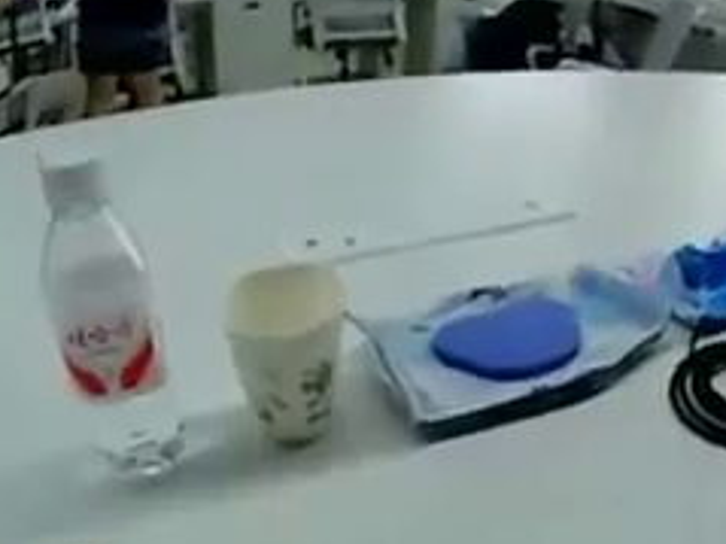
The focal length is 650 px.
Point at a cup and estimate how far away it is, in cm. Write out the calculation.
Pixel: (290, 308)
Opposite edges: (285, 265), (285, 442)
Span in pixels = 442 - 265 = 177 px
Actual span ≈ 9.9 cm
Depth = focal length × actual span / span in pixels = 650 × 9.9 / 177 = 36.4 cm
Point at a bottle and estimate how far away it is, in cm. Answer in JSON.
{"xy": [92, 272], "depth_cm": 25.4}
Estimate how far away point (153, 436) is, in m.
0.307
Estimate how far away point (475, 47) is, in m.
2.759
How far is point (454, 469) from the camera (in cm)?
34.3
